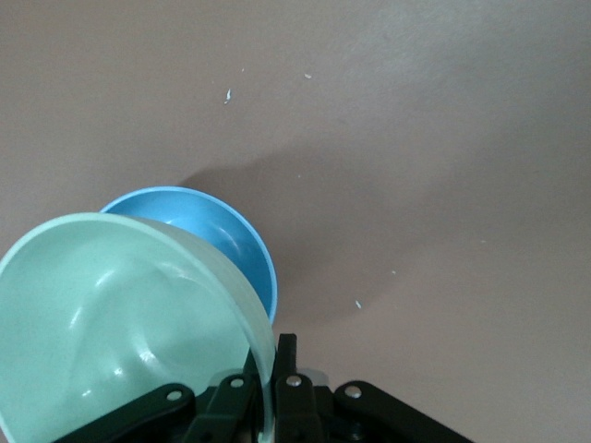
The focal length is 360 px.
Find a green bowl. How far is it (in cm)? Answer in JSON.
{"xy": [122, 306], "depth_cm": 18.8}
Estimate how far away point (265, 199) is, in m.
0.264
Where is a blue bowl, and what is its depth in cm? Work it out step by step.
Location: (189, 209)
Opposite edges: (137, 190), (276, 281)
Span in the image = √((276 − 137)² + (281 − 190)²) = 166 px
Physical span ≈ 10.4 cm
Distance = focal length × physical span / span in the image = 360 × 10.4 / 166 = 22.6 cm
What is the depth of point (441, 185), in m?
0.257
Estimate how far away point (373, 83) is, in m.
0.248
